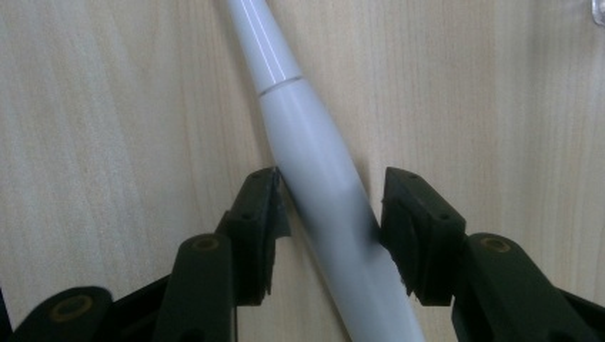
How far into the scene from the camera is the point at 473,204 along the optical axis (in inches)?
5.34

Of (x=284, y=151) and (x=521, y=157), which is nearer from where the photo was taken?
(x=284, y=151)

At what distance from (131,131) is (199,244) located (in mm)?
68

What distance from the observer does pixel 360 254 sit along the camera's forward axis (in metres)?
0.094

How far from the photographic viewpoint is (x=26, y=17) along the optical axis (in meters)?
0.102

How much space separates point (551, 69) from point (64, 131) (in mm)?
192

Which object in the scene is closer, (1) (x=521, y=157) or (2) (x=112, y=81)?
(2) (x=112, y=81)

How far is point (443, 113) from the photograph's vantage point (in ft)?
0.414

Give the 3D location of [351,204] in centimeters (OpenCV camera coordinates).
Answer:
(1.5, 1.0, 9.2)

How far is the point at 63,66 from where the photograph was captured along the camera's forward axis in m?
0.106

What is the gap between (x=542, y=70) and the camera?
0.129m

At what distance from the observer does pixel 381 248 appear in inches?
3.81

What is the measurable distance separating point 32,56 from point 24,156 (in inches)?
1.37

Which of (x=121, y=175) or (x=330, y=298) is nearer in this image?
(x=121, y=175)

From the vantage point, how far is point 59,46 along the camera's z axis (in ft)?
0.345

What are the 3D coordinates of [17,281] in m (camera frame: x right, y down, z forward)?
(-0.108, 0.042, 0.117)

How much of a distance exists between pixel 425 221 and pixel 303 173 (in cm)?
3.6

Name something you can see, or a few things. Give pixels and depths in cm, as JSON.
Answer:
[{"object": "white tapered handle", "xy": [314, 156], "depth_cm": 8.9}]
